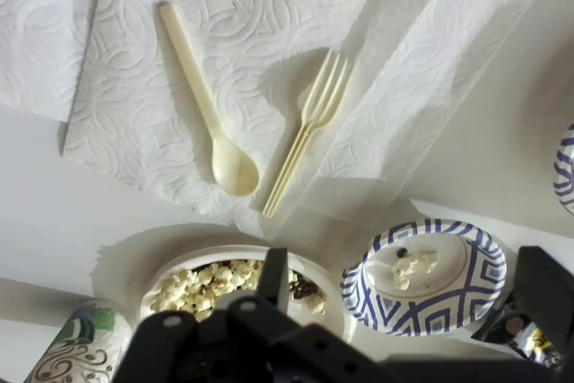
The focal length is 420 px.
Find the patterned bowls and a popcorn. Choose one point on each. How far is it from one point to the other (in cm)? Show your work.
Patterned bowls: at (437, 313), depth ≈ 42.9 cm
Popcorn: at (223, 280), depth ≈ 39.8 cm
Difference across the image ≈ 21.3 cm
Depth difference = 42.9 − 39.8 = 3.1 cm
Total distance = √(difference across the image² + depth difference²) = √(21.3² + 3.1²) = 21.5 cm
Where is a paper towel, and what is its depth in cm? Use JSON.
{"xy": [131, 110], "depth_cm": 30.6}
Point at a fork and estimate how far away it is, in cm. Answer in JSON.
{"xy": [308, 128], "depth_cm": 31.8}
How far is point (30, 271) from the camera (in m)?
0.41
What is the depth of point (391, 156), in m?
0.34
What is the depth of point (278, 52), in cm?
28.5
